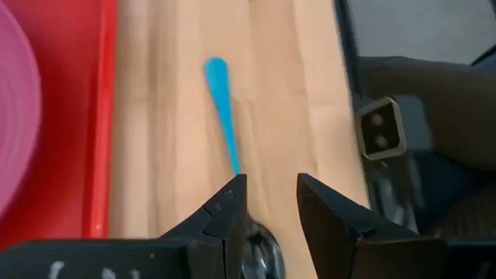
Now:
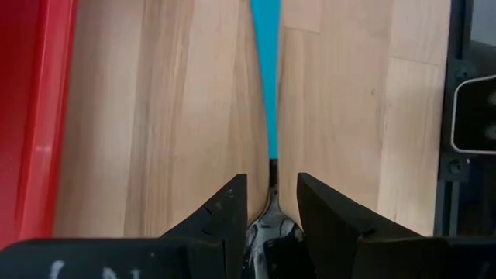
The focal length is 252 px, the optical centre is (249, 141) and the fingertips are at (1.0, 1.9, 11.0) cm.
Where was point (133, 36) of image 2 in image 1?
[142, 127]
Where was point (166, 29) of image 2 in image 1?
[161, 117]
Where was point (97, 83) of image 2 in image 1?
[123, 154]
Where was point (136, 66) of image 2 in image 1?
[145, 143]
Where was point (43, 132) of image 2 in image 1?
[99, 171]
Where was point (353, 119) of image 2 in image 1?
[292, 151]
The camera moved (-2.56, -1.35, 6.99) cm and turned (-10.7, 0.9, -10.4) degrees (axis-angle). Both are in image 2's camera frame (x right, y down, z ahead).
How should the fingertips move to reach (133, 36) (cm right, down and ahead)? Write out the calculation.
In image 1: (142, 127)
Lens distortion: small
Without the rotation = (142, 127) rotated by (10.7, -0.9, 10.4) degrees = (142, 58)
Shift in y = 58 - 36 = 22 px
Pixels from centre = 58 - 141 = -83 px
Depth = (focal length · move down - pixels from centre · move ahead) / shift = (252 · (-1.35) - (-83) · 6.99) / 22 = (-340.2 - (-580.17)) / 22 = 239.97 / 22 = 10.9 cm
Right of the camera = (x - centre x) · depth / focal length = (133 - 249) · 10.9 / 252 = -5.0 cm
Down from the camera = (y - centre y) · depth / focal length = (36 - 141) · 10.9 / 252 = -4.5 cm
From the fingertips = (right, down, depth) - fingertips = (-5.0, -4.5, 10.9) - (1.0, 1.9, 11.0) = (-6.0, -6.4, -0.1) cm
If I closed now, would that point be between the fingertips? no
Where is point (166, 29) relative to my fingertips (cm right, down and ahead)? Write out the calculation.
In image 1: (161, 117)
Lens distortion: small
Without the rotation = (161, 117) rotated by (10.7, -0.9, 10.4) degrees = (163, 51)
Shift in y = 51 - 29 = 22 px
Pixels from centre = 51 - 141 = -90 px
Depth = (focal length · move down - pixels from centre · move ahead) / shift = (252 · (-1.35) - (-90) · 6.99) / 22 = (-340.2 - (-629.1)) / 22 = 288.9 / 22 = 13.1 cm
Right of the camera = (x - centre x) · depth / focal length = (166 - 249) · 13.1 / 252 = -4.3 cm
Down from the camera = (y - centre y) · depth / focal length = (29 - 141) · 13.1 / 252 = -5.8 cm
From the fingertips = (right, down, depth) - fingertips = (-4.3, -5.8, 13.1) - (1.0, 1.9, 11.0) = (-5.3, -7.7, 2.1) cm
If I closed now, would that point be between the fingertips? no
